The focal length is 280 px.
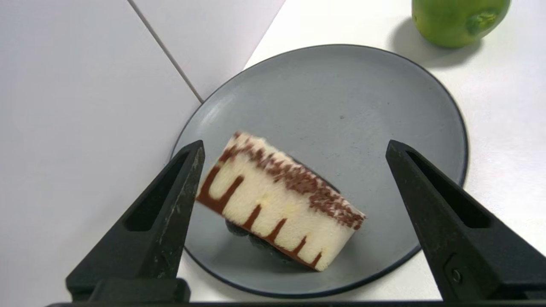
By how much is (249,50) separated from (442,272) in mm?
306

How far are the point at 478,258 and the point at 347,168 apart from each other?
14.4cm

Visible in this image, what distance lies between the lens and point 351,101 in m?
0.244

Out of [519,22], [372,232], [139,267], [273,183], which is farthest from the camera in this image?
[519,22]

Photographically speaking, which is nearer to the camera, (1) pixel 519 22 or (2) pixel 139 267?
(2) pixel 139 267

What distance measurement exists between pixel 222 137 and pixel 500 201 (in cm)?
21.8

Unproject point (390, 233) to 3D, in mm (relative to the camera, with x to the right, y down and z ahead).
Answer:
(75, 51, 171)

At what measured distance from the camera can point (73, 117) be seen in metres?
0.186

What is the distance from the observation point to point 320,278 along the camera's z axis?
166 mm

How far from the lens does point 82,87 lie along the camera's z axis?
18.7 cm

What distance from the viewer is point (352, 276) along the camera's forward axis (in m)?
0.161

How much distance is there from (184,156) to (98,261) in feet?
0.163

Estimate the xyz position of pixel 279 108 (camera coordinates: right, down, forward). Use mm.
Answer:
(9, -41, 269)

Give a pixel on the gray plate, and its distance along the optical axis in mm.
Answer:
(362,98), 241 mm

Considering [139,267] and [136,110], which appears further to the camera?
[136,110]

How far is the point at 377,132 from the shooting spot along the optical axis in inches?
8.62

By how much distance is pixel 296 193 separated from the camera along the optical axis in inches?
6.09

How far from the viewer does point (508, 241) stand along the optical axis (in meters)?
0.070
